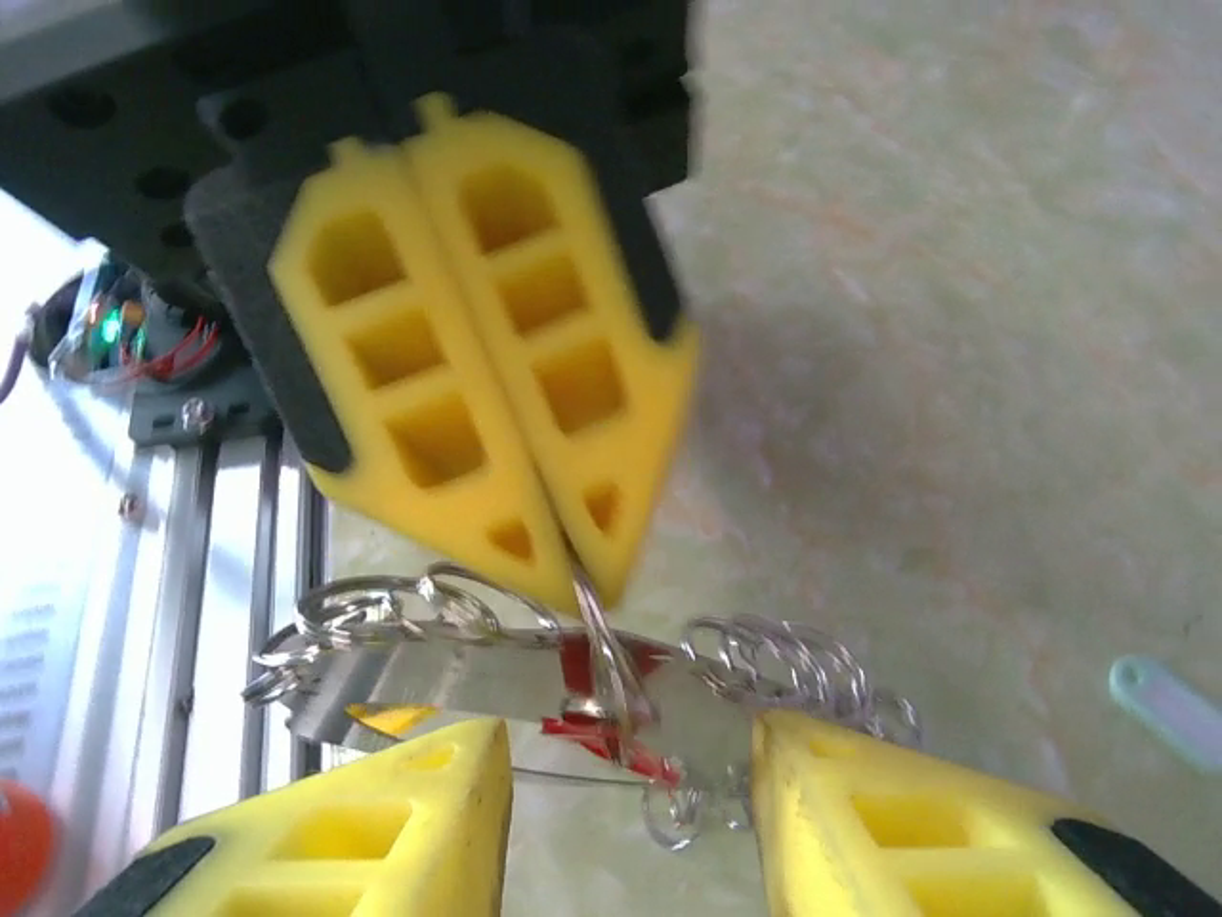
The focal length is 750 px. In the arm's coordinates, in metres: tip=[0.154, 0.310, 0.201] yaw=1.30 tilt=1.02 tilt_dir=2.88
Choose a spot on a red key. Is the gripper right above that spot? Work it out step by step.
Red key: pixel (636, 757)
Where the gripper would land: (633, 774)
Error right in the picture ≈ 0.000 m
Error up in the picture ≈ 0.003 m
Picture right, in the arm's axes = (cos(yaw), sin(yaw)) = (cos(1.30), sin(1.30)) = (0.267, 0.964)
Picture up, in the arm's axes = (-sin(yaw), cos(yaw)) = (-0.964, 0.267)
Move = error right × picture right + error up × picture up = 0.000 × (0.267, 0.964) + 0.003 × (-0.964, 0.267) = (-0.003, 0.001) m
Target = tip + move = (0.154, 0.310) + (-0.003, 0.001) = (0.151, 0.311) m
Length of the move = √((-0.003)² + 0.001²) = 0.003 m
Lined up (within 0.02 m)? 0.003 < 0.02, so yes
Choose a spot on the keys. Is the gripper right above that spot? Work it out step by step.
Keys: pixel (440, 681)
Where the gripper would land: (633, 774)
Error right in the picture ≈ -0.027 m
Error up in the picture ≈ 0.012 m
Picture right, in the arm's axes = (cos(yaw), sin(yaw)) = (cos(1.30), sin(1.30)) = (0.267, 0.964)
Picture up, in the arm's axes = (-sin(yaw), cos(yaw)) = (-0.964, 0.267)
Move = error right × picture right + error up × picture up = -0.027 × (0.267, 0.964) + 0.012 × (-0.964, 0.267) = (-0.019, -0.023) m
Target = tip + move = (0.154, 0.310) + (-0.019, -0.023) = (0.135, 0.287) m
Length of the move = √((-0.019)² + (-0.023)²) = 0.030 m
Lined up (within 0.02 m)? 0.030 ≥ 0.02, so no
